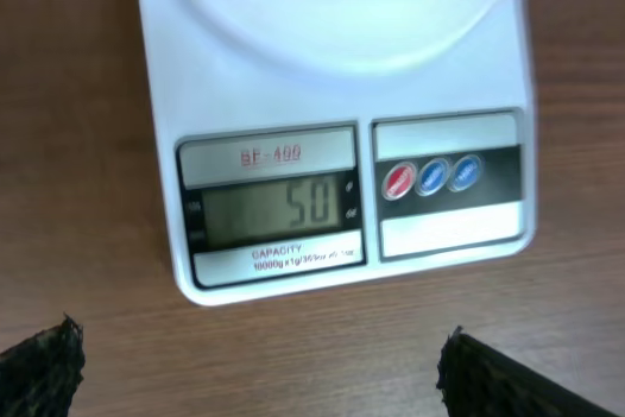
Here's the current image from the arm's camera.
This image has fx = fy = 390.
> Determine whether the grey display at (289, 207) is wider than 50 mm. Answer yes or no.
No
